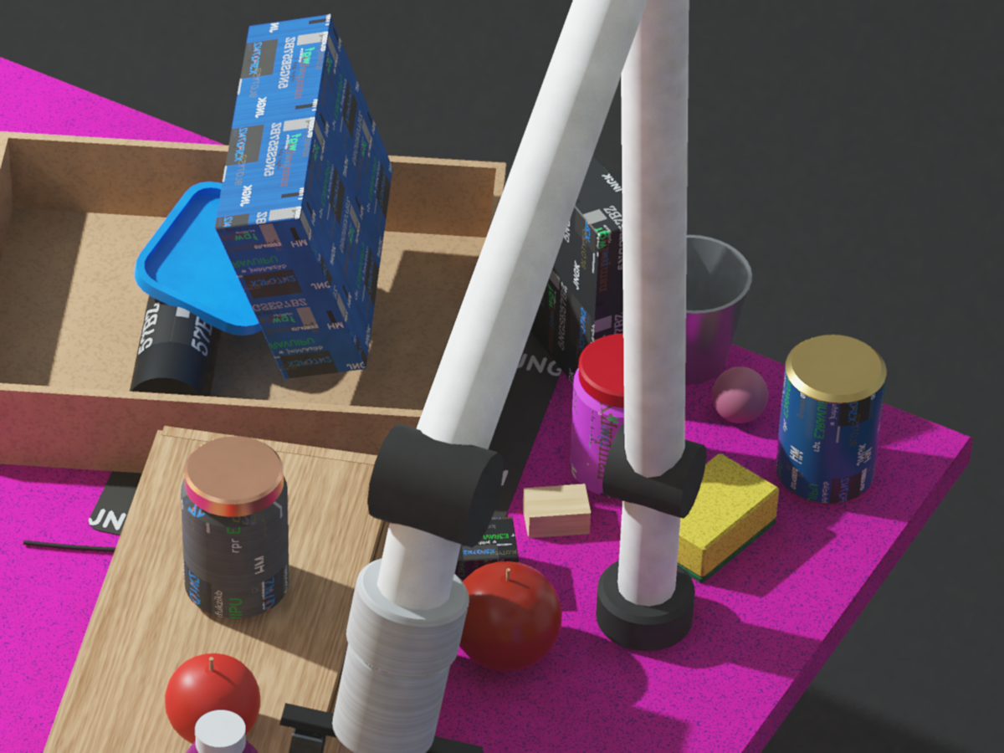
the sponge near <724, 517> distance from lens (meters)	2.89
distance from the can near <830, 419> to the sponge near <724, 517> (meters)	0.10
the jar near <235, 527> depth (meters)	2.55
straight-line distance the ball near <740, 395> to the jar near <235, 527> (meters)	0.57
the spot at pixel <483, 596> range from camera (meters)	2.78
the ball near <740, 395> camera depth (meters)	2.99
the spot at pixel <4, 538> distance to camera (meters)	2.91
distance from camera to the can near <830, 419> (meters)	2.89
